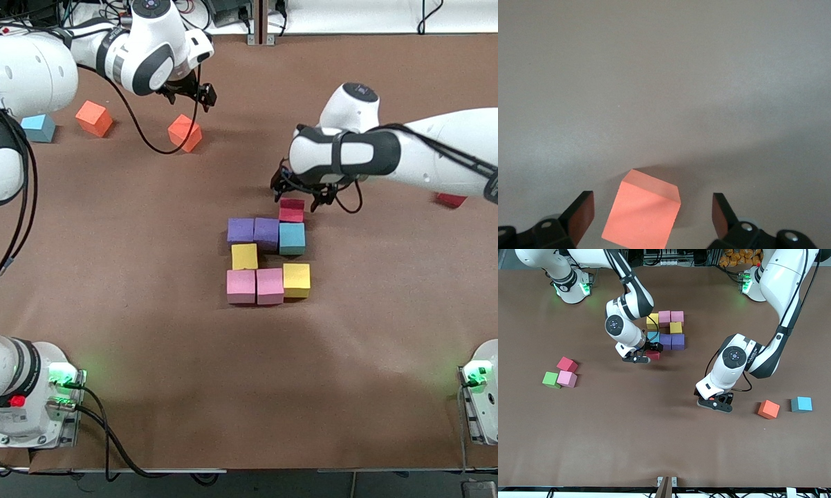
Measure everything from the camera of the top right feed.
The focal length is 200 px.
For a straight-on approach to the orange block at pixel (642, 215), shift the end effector 12mm to the left and 27mm down.
